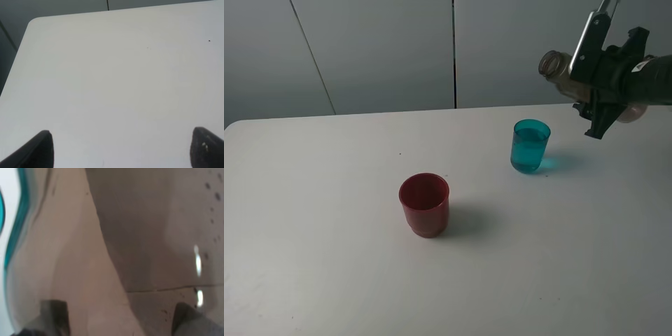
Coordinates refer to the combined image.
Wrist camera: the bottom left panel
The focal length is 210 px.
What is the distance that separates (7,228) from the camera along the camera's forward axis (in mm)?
243

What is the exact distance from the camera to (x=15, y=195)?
9.64 inches

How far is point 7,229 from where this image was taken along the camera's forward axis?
242 millimetres

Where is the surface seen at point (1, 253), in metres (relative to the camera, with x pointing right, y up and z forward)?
(-0.128, -0.001, 0.247)

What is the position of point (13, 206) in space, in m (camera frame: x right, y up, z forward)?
(-0.113, 0.052, 0.244)

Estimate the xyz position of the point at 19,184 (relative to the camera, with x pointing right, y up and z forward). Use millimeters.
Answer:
(-107, 78, 247)

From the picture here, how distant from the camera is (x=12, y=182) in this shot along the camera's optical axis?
24.3 centimetres

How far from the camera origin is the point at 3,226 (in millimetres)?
242

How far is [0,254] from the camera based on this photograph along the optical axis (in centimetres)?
24.6

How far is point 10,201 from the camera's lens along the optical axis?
9.53 inches

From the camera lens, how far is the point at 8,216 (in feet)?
0.792

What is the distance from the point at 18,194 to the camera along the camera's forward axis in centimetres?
24.6
